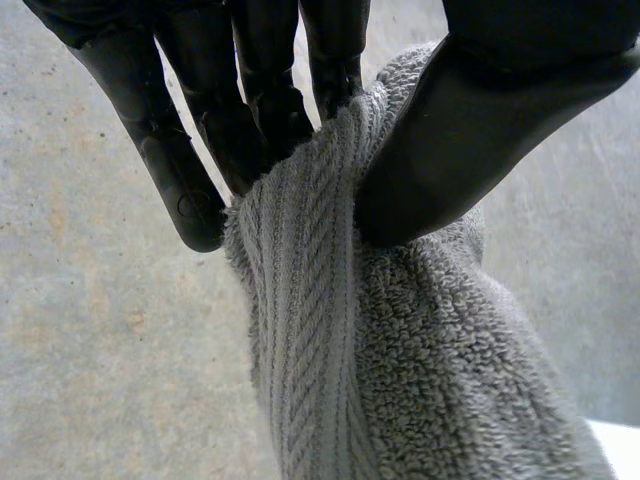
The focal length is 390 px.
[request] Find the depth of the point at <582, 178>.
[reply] 46.6 inches.
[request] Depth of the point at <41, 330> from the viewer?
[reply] 23.3 inches.
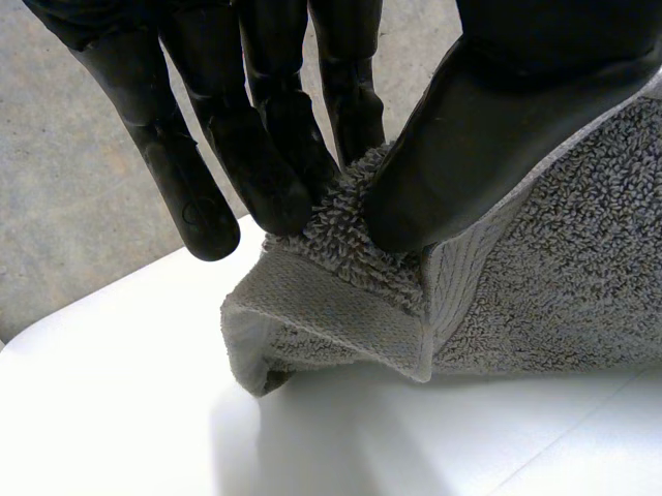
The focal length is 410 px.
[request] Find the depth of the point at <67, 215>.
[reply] 21.7 inches.
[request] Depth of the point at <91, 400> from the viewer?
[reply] 13.8 inches.
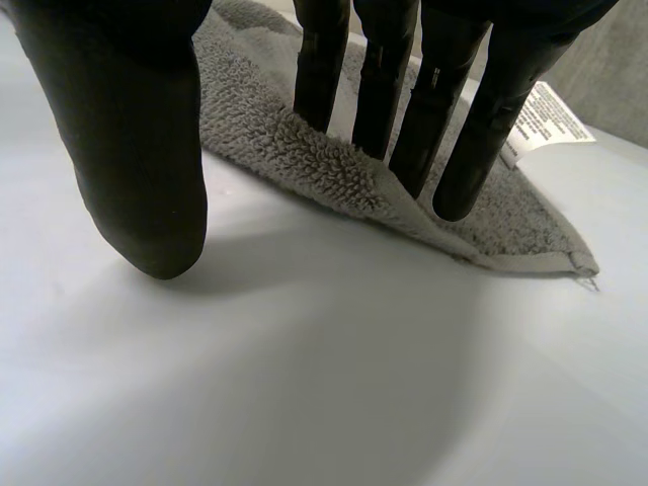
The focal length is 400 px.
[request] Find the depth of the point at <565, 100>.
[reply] 22.2 inches.
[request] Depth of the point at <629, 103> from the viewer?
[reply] 20.2 inches.
